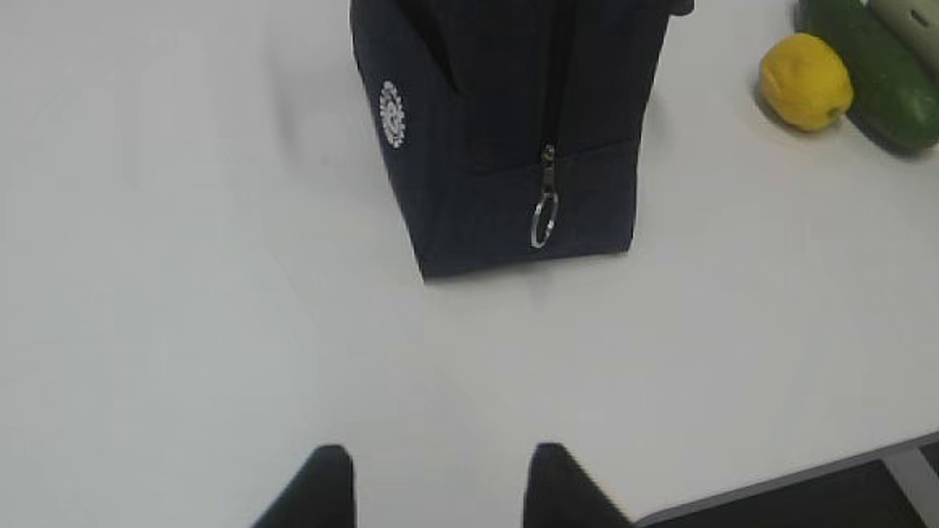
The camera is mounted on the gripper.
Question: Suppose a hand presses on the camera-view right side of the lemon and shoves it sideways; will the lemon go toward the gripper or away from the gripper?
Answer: toward the gripper

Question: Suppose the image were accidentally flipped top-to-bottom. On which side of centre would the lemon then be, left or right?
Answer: right

